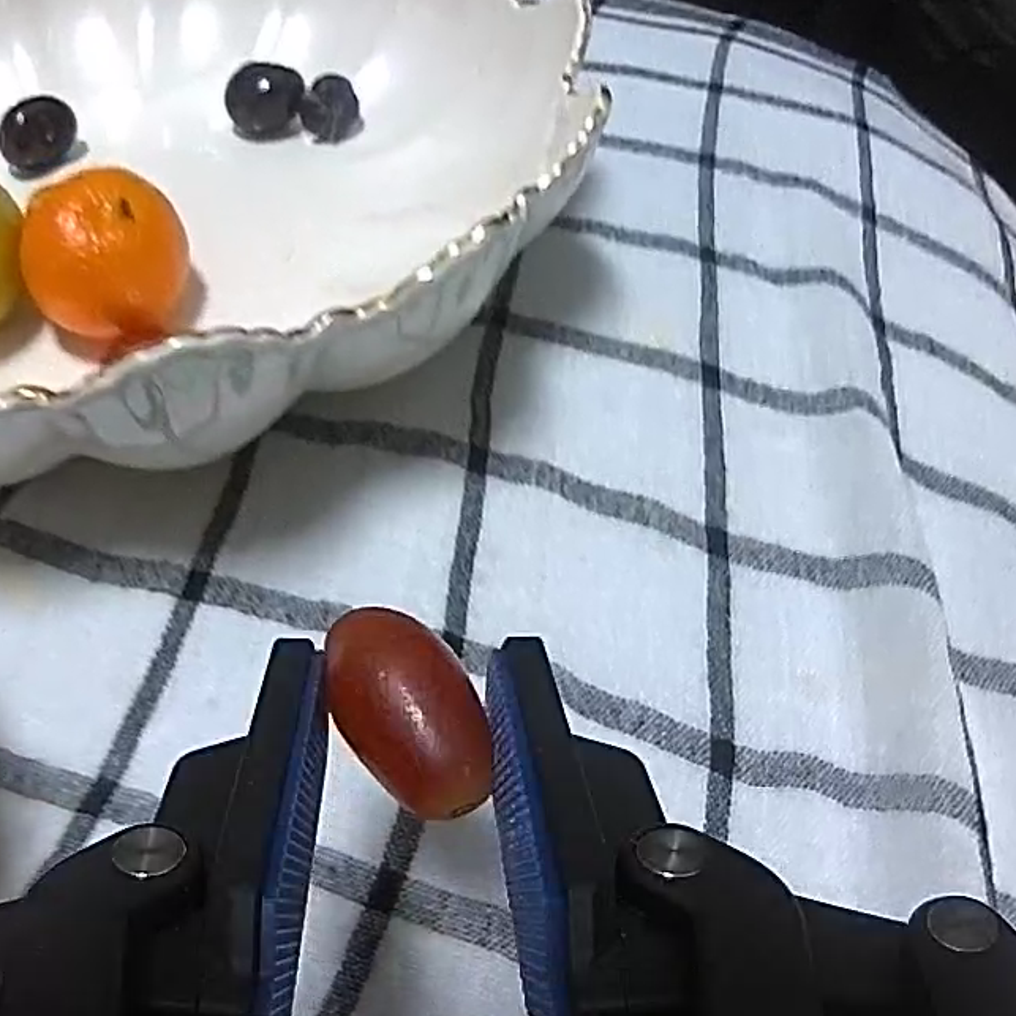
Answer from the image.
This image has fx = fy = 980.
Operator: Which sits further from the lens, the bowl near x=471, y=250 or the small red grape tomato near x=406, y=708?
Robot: the bowl
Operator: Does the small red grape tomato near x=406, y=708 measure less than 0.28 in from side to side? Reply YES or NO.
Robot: NO
